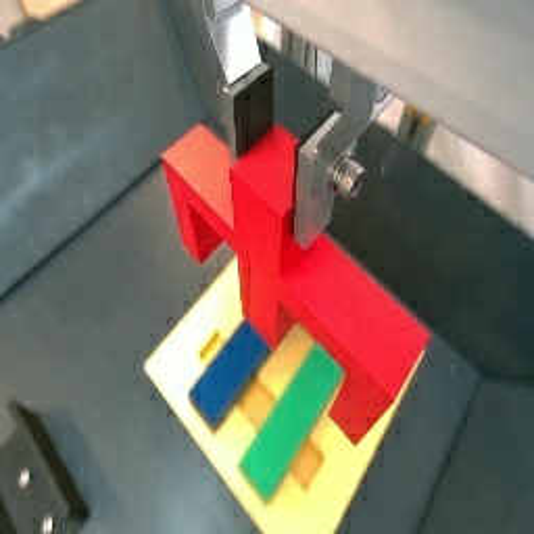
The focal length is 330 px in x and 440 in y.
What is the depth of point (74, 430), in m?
0.39
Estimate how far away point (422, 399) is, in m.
0.41
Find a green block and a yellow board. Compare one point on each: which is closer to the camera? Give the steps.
Green block: at (290, 409), depth ≈ 32.2 cm
Yellow board: at (184, 370), depth ≈ 36.3 cm
Comparison: 32.2 < 36.3
Answer: green block
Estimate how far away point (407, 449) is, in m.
0.39
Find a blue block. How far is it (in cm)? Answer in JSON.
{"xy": [230, 368], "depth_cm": 33.8}
